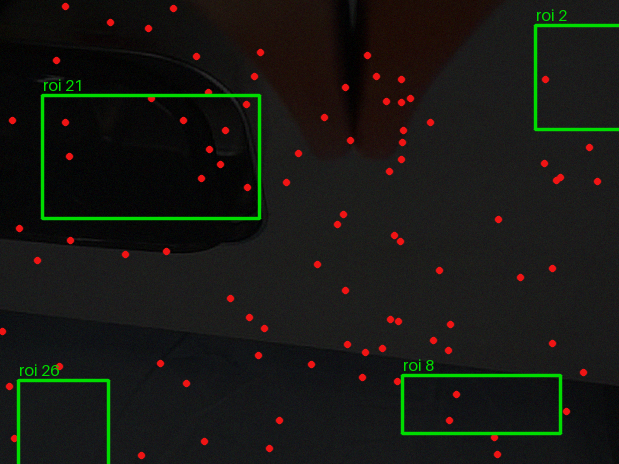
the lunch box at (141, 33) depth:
309 millimeters
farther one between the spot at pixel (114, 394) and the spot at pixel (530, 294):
the spot at pixel (114, 394)
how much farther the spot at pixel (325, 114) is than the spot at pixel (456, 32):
21 millimeters
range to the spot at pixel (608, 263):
480 millimeters
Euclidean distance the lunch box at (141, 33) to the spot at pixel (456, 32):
254 millimeters
